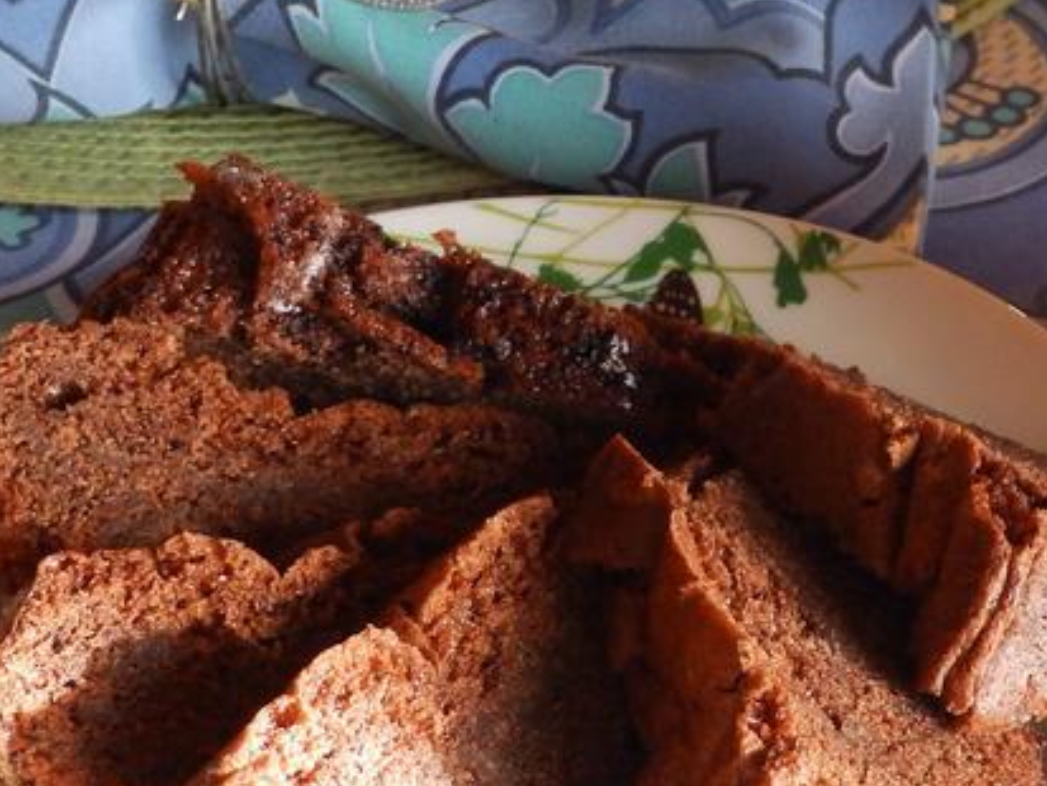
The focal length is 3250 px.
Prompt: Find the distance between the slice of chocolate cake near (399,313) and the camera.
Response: 16.8 inches

